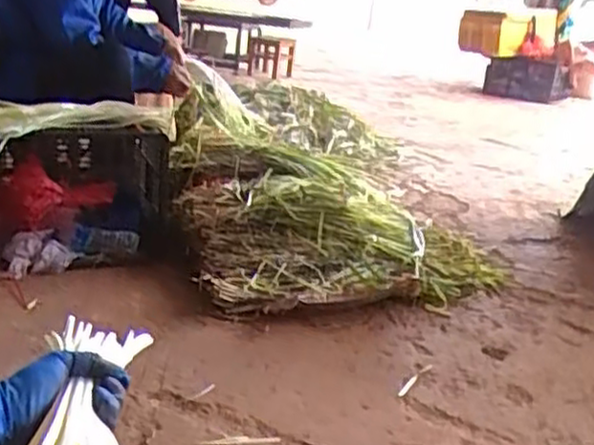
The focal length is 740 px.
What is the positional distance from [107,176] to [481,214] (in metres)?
1.17

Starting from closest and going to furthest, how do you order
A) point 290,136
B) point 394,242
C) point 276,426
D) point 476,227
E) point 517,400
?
point 276,426
point 517,400
point 394,242
point 476,227
point 290,136

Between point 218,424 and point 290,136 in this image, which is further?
point 290,136

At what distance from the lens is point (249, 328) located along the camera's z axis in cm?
152.6

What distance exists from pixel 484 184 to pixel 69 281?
1502mm

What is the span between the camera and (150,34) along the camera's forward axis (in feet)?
7.16

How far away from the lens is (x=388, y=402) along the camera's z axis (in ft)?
4.31

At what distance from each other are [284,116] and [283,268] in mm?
1004

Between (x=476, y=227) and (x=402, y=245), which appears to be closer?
(x=402, y=245)

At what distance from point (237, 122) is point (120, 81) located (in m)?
0.52

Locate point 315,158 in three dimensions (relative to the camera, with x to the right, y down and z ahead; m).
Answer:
(0.051, -0.184, 2.100)

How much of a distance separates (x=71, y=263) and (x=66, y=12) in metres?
0.72

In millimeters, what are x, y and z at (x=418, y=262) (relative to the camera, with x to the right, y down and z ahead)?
(281, 92, 1727)

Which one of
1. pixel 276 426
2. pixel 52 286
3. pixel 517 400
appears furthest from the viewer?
pixel 52 286

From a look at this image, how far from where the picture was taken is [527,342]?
5.160 feet

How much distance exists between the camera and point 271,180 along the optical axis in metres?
1.91

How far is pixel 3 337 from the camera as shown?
1432 mm

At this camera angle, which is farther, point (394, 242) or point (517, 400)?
point (394, 242)

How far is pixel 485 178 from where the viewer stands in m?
2.65

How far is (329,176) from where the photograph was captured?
1953 millimetres

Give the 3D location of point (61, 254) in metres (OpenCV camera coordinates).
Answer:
(-0.550, 0.075, 1.698)

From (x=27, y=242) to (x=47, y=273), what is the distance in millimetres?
99

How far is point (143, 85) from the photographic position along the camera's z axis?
82.77 inches
